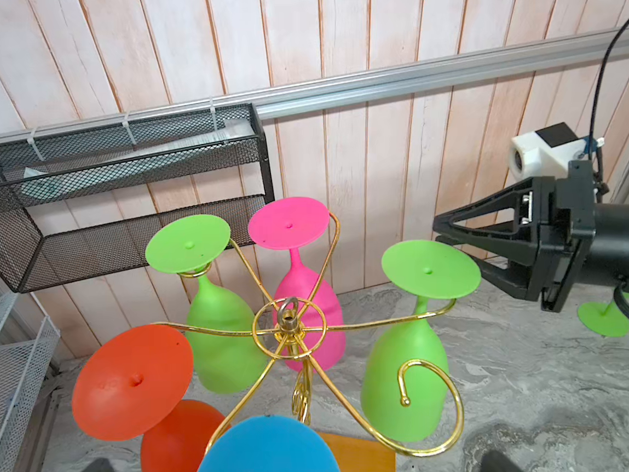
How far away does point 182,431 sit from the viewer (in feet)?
0.890

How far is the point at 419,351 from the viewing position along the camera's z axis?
322mm

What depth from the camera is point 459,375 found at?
59.1 centimetres

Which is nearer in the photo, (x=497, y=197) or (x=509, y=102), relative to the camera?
(x=497, y=197)

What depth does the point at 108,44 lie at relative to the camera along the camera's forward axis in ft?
1.491

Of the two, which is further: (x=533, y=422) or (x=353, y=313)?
(x=353, y=313)

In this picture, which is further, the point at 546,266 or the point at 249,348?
the point at 249,348

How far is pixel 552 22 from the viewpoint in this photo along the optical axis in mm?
595

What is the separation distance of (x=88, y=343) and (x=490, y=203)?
0.716m

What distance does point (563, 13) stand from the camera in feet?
1.941

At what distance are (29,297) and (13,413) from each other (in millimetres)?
256

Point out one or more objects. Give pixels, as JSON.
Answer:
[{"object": "wine glass rack", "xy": [289, 324]}]

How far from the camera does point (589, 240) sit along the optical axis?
0.817 ft

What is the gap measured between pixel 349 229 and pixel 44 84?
1.633 ft

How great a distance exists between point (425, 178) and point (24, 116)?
61.3 cm

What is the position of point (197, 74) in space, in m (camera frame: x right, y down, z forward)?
(-0.158, -0.199, 0.500)

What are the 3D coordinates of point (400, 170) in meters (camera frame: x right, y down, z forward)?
(0.147, -0.104, 0.662)

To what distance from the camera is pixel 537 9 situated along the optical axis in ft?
1.898
